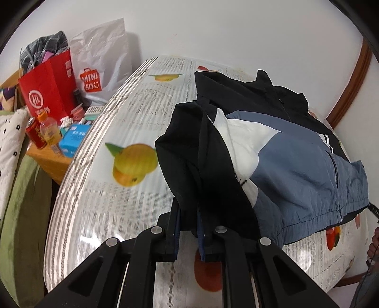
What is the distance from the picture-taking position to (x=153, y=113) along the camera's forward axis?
0.22 meters

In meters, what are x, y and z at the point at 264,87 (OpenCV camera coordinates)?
(0.198, -0.201, 0.306)

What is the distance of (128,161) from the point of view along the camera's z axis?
0.539 ft

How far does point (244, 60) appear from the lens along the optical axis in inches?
15.92

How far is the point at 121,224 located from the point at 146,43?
552 millimetres

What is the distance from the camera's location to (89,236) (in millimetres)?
107

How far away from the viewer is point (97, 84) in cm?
36.7

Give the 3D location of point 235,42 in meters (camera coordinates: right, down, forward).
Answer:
(0.162, -0.420, 0.352)

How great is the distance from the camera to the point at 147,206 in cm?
13.9

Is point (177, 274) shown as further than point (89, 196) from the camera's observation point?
No

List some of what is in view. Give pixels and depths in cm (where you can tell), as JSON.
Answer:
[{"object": "red paper bag", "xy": [50, 88]}, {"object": "white shopping bag", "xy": [102, 62], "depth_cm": 31.0}]

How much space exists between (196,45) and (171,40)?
0.290 ft

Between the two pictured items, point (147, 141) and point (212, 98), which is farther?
point (212, 98)

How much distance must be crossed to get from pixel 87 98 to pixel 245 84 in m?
0.53

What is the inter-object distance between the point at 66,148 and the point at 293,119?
62.2cm

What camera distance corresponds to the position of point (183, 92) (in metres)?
0.27

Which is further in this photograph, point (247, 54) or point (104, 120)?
point (247, 54)

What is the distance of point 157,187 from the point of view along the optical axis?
153 millimetres
